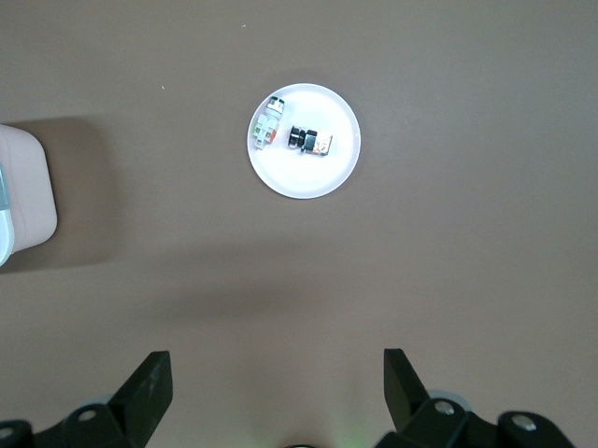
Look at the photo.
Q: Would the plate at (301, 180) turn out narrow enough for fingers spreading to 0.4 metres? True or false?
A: True.
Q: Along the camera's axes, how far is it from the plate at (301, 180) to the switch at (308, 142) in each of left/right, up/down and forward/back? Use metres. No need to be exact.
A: 0.01 metres to the right / 0.06 metres up / 0.03 metres back.
